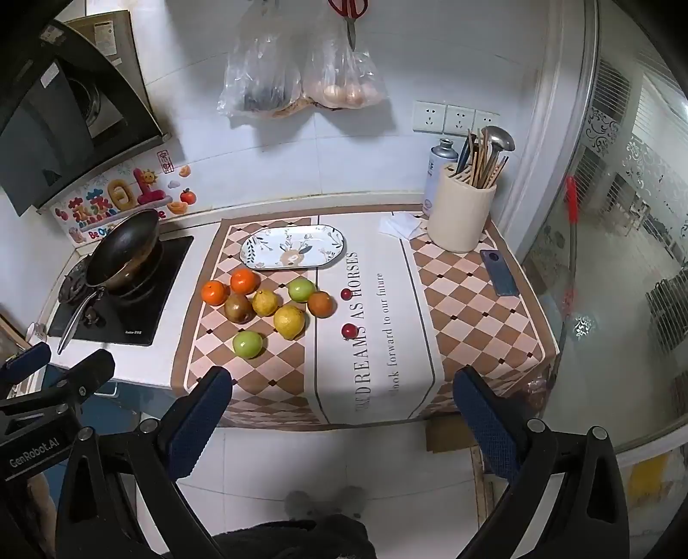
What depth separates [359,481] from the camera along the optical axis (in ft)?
3.164

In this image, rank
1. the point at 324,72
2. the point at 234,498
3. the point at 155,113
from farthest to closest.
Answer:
1. the point at 234,498
2. the point at 155,113
3. the point at 324,72

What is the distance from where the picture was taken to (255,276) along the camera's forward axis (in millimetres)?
620

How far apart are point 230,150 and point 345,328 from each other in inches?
23.26

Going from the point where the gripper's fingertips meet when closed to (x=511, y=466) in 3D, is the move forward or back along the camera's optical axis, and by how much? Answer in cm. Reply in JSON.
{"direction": "back", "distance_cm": 7.3}

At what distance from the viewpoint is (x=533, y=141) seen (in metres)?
0.506

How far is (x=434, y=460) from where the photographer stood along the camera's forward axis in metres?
1.002

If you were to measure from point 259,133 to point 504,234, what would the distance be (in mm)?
817

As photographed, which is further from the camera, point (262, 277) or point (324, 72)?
point (262, 277)

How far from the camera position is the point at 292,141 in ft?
2.109

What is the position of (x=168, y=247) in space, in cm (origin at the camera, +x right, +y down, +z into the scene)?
(-59.4, -15.0, 75.8)

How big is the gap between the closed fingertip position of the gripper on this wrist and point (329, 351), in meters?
0.406

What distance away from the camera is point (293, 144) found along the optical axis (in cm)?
65.1

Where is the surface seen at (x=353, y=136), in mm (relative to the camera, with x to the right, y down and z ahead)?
(31, -426, 641)

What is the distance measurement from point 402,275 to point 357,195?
32.1cm

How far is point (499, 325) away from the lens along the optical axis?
53.6 centimetres

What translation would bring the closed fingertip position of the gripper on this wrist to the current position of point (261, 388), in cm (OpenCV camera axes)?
(-16.0, 15.3, 35.1)

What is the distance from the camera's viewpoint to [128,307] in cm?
60.8

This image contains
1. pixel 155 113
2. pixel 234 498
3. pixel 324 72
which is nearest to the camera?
pixel 324 72

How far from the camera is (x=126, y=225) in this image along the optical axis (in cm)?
65.7

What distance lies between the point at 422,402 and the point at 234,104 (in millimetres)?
785

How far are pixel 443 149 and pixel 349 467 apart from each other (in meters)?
1.264

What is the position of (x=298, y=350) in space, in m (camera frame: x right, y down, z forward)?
(-0.090, 0.120, 0.529)

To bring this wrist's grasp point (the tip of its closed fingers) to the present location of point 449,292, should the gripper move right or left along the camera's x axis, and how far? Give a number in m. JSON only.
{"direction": "right", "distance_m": 0.253}

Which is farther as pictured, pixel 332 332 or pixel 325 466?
pixel 325 466

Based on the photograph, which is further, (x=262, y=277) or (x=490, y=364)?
(x=262, y=277)

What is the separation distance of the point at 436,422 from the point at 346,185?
1.047 metres
